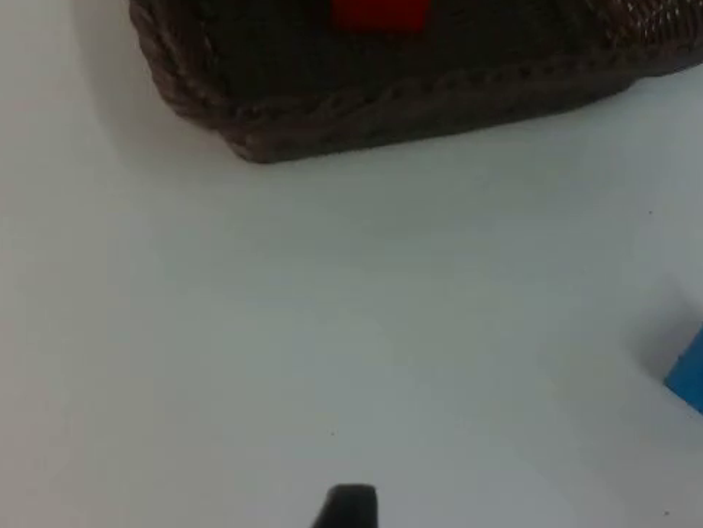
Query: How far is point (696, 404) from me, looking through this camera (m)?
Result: About 0.42 m from the camera.
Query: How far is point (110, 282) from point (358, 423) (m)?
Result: Approximately 0.13 m.
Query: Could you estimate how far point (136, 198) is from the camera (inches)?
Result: 17 in or so.
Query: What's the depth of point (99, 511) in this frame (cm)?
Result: Close to 37 cm.
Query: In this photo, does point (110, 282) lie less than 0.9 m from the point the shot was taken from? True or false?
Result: True
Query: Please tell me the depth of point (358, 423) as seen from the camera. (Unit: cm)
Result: It's roughly 40 cm from the lens.
